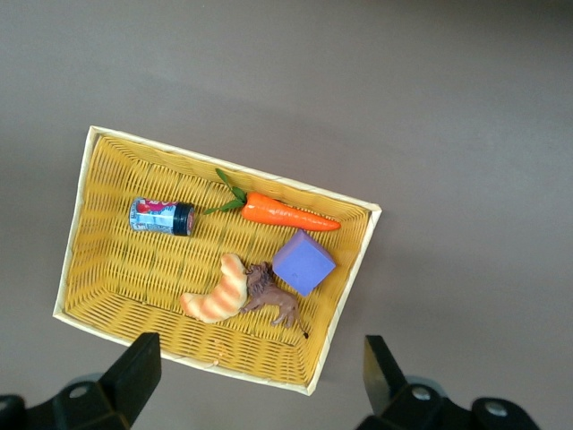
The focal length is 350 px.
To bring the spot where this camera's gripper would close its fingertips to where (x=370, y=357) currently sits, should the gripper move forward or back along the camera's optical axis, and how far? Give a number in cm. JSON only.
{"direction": "back", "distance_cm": 3.0}

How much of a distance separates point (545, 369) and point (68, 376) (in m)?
0.776

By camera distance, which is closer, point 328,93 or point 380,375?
point 380,375

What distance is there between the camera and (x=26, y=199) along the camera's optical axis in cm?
51.5

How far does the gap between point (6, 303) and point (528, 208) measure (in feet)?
2.688

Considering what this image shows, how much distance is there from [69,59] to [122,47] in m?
0.077

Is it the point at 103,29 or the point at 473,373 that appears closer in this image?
the point at 103,29

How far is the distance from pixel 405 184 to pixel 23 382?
68.4cm

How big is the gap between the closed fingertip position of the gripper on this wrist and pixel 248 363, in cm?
37.4

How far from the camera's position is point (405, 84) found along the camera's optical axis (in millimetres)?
489

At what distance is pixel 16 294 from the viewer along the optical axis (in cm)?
53.8

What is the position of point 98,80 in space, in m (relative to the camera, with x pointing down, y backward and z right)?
(-0.194, -0.489, -0.272)

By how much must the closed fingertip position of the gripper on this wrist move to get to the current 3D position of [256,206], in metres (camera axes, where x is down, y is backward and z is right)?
(-0.073, -0.313, -0.034)

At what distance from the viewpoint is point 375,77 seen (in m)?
0.488

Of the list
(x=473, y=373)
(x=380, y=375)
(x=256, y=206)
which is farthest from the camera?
(x=473, y=373)

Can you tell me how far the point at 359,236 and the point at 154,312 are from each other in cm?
32.9

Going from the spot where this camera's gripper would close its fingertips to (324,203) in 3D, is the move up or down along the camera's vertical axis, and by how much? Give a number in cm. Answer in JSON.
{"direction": "up", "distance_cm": 7.7}

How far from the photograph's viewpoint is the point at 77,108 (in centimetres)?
49.5

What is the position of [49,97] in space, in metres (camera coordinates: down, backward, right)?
(-0.171, -0.493, -0.344)

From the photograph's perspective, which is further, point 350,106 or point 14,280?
point 14,280

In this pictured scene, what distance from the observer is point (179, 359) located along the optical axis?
0.479 meters

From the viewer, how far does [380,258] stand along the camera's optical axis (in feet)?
1.733

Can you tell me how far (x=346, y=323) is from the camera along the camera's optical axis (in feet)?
1.784

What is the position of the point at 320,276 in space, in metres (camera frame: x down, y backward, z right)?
(0.080, -0.466, 0.042)

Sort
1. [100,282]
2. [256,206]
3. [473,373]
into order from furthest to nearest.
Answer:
1. [473,373]
2. [100,282]
3. [256,206]

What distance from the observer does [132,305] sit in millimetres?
526

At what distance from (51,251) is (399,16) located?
616 mm
